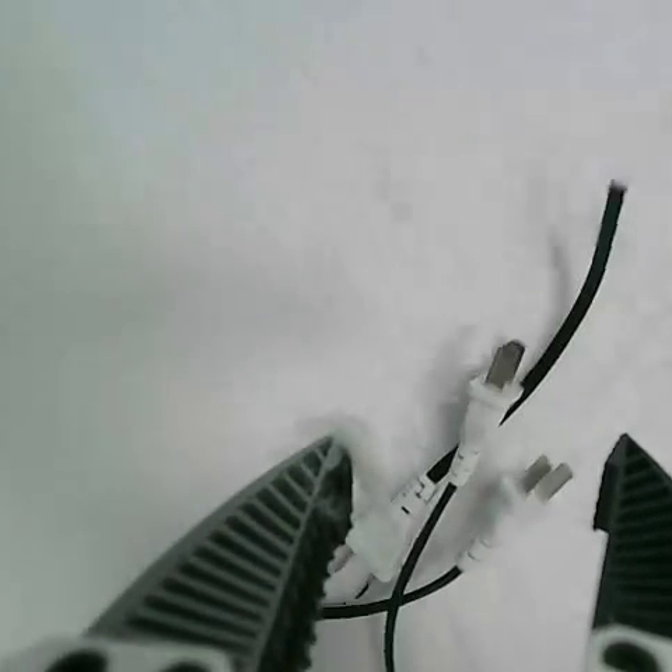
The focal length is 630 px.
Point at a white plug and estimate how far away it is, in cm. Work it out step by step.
Position in the image: (541, 482)
Opposite edges: (493, 494), (520, 523)
Apparent size = sqrt((520 - 493)^2 + (523 - 494)^2) = 40 px
Physical size: about 1.4 cm
Depth = focal length * physical size / apparent size = 630 * 1.4 / 40 = 22.1 cm
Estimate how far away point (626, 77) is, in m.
0.182
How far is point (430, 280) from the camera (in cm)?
20.9
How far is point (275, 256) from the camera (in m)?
0.214
